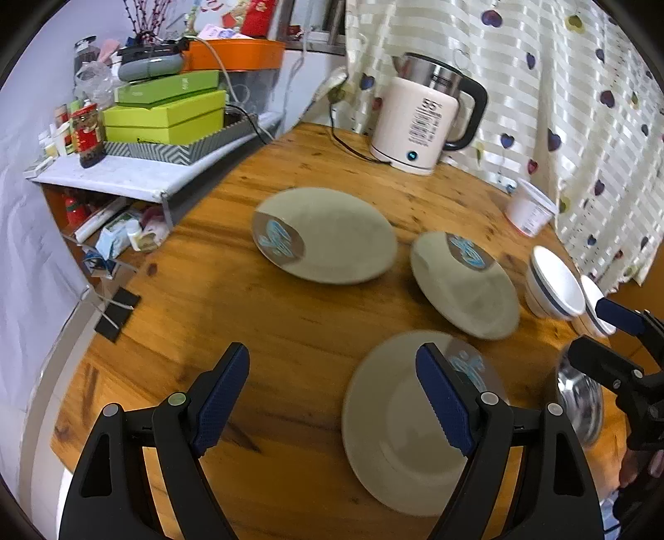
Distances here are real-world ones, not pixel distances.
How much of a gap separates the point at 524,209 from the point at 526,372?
1.141 feet

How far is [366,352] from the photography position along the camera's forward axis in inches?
7.60

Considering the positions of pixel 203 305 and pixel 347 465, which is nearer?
pixel 347 465

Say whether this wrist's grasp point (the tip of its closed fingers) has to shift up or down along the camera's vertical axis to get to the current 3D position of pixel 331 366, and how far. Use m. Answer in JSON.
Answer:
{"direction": "down", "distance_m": 0.030}

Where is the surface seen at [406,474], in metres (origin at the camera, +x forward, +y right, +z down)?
(0.129, 0.051, 0.131)

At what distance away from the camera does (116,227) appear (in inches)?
19.12

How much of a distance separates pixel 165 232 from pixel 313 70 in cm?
56.4

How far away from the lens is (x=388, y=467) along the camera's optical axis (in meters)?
0.131

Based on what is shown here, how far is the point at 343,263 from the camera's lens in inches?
9.37

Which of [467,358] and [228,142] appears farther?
[228,142]

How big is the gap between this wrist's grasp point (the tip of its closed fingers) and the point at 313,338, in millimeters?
65

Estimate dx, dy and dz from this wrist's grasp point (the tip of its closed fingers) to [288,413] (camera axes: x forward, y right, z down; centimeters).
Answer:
(2.2, -2.8, 5.6)

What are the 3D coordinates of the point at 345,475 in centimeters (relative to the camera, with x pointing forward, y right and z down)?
(13.0, 1.0, 12.8)

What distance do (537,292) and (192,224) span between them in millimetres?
408

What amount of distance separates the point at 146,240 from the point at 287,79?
1.853 feet

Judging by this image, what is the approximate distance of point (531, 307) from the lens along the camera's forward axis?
25.6 cm

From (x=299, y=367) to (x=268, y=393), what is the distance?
1.19 inches

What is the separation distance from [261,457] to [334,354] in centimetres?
9.4

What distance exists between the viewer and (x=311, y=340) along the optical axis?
191 millimetres

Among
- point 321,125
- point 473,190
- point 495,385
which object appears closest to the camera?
point 495,385

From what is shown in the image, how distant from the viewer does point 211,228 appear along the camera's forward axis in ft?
0.818

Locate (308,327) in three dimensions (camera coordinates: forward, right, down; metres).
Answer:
(0.199, -0.017, 0.038)

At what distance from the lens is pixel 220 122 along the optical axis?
396 millimetres

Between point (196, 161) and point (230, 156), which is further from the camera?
point (230, 156)

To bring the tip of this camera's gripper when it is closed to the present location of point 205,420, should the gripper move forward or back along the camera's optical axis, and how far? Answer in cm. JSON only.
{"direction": "back", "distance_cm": 6.7}

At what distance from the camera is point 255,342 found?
0.182 meters

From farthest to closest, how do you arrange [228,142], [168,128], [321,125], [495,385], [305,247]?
[321,125] → [228,142] → [168,128] → [305,247] → [495,385]
